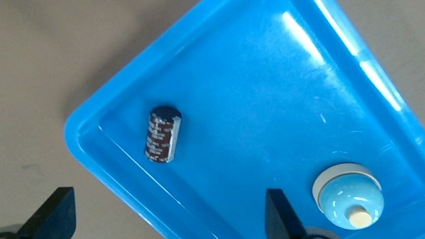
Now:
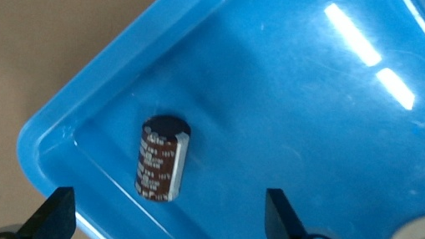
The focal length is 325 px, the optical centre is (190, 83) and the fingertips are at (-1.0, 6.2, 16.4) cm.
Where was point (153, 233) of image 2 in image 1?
[155, 189]
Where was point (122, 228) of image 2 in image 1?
[134, 185]
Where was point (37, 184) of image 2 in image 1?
[77, 156]
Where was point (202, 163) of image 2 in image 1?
[188, 137]
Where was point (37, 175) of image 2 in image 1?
[78, 150]
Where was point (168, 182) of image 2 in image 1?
[167, 149]
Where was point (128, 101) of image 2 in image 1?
[138, 98]
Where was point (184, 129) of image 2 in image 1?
[177, 114]
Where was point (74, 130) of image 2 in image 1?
[100, 119]
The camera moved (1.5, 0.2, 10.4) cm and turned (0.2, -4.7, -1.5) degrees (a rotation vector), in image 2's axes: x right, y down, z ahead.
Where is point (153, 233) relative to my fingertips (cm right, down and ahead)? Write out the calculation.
Same point in image 1: (155, 189)
Lens distortion: small
With the camera's turn undone = (155, 189) rotated by (-0.2, 4.7, 1.5) degrees = (179, 189)
Shift in y = 189 − 233 = -44 px
Pixels from centre = 189 − 83 = 106 px
Depth = (focal length × move down − pixels from centre × move ahead) / shift = (325 × 0.2 − 106 × 10.4) / (-44) = (65 − 1102.4) / (-44) = -1037.4 / (-44) = 23.6 cm
Right of the camera = (x − centre x) × depth / focal length = (153 − 190) × 23.6 / 325 = -2.7 cm
Down from the camera = (y − centre y) × depth / focal length = (233 − 83) × 23.6 / 325 = 10.9 cm
Offset = (right, down, depth) − fingertips = (-2.7, 10.9, 23.6) − (-1.0, 6.2, 16.4) = (-1.7, 4.7, 7.2) cm
Between the fingers? no
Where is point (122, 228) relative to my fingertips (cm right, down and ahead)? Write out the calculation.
Same point in image 1: (134, 185)
Lens distortion: small
With the camera's turn undone = (134, 185) rotated by (-0.2, 4.7, 1.5) degrees = (158, 184)
Shift in y = 184 − 228 = -44 px
Pixels from centre = 184 − 83 = 101 px
Depth = (focal length × move down − pixels from centre × move ahead) / shift = (325 × 0.2 − 101 × 10.4) / (-44) = (65 − 1050.4) / (-44) = -985.4 / (-44) = 22.4 cm
Right of the camera = (x − centre x) × depth / focal length = (122 − 190) × 22.4 / 325 = -4.7 cm
Down from the camera = (y − centre y) × depth / focal length = (228 − 83) × 22.4 / 325 = 10.0 cm
Offset = (right, down, depth) − fingertips = (-4.7, 10.0, 22.4) − (-1.0, 6.2, 16.4) = (-3.7, 3.8, 6.0) cm
Between the fingers? no
